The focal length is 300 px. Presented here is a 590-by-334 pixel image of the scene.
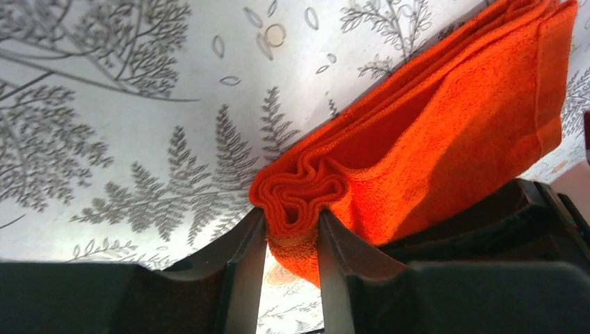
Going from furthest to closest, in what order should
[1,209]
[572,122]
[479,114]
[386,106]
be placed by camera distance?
[572,122]
[479,114]
[386,106]
[1,209]

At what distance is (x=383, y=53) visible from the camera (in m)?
0.124

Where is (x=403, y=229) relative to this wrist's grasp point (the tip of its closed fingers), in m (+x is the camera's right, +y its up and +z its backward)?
(0.068, -0.016, -0.031)

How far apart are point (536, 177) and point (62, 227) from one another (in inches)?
16.29

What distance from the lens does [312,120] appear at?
0.428 feet

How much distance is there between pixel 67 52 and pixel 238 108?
52 mm

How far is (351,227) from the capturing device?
15.4 cm

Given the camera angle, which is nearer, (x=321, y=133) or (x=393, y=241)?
(x=321, y=133)

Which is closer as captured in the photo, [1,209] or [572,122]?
[1,209]

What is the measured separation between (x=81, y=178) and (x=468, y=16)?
16.9cm

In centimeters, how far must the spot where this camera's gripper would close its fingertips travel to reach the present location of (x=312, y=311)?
17.8

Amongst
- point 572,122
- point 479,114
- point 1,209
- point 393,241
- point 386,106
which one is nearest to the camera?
point 1,209

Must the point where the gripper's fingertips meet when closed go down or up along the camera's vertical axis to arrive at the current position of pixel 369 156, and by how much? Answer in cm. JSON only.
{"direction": "up", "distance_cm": 2.6}

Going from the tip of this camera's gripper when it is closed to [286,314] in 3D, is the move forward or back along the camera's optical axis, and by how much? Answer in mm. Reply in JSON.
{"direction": "forward", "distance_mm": 112}

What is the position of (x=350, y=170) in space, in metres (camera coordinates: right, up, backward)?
(0.024, 0.000, -0.135)

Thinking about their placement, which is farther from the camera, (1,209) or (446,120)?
(446,120)

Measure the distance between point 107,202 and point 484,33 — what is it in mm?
174

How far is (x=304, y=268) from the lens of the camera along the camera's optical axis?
0.144 meters

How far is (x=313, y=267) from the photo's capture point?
0.145m

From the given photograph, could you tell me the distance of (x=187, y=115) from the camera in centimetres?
10.4

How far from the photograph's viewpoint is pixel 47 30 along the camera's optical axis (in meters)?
0.074

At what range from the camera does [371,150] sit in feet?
0.456

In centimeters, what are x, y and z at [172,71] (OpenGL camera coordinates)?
(-3.8, 3.1, -9.3)

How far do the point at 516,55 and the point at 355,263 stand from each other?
0.138 meters

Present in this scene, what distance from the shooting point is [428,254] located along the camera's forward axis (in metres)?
0.180

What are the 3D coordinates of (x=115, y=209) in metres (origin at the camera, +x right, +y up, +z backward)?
(-0.070, -0.015, -0.116)

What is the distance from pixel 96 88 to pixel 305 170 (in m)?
0.083
